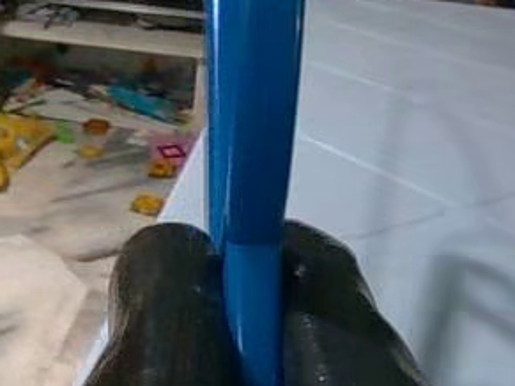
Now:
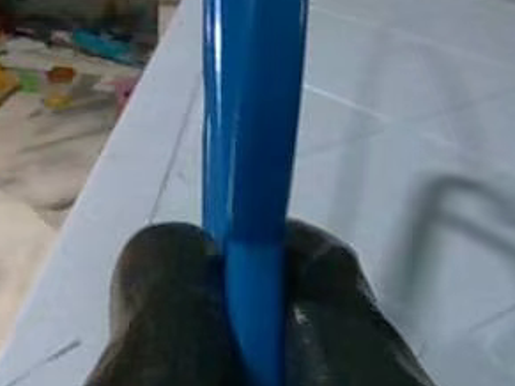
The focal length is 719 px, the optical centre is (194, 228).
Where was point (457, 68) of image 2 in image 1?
[512, 148]
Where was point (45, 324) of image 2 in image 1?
out of view
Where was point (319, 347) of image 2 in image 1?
on the gripper
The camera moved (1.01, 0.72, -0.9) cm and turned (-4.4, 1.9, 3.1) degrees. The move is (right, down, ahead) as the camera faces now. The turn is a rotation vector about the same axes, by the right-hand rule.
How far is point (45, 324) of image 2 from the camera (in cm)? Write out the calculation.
Match in image 1: out of view, so can't triangulate
Estimated depth ≈ 19.7 cm
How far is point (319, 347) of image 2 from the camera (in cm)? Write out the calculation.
Match in image 1: it moves with the camera, so can't triangulate
Estimated depth ≈ 6.8 cm
